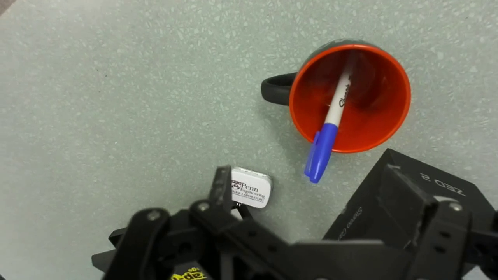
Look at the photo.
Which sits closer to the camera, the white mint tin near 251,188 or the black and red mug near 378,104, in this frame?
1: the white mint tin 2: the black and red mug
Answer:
2
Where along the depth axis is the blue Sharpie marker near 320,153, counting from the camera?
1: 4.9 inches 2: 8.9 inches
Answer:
2
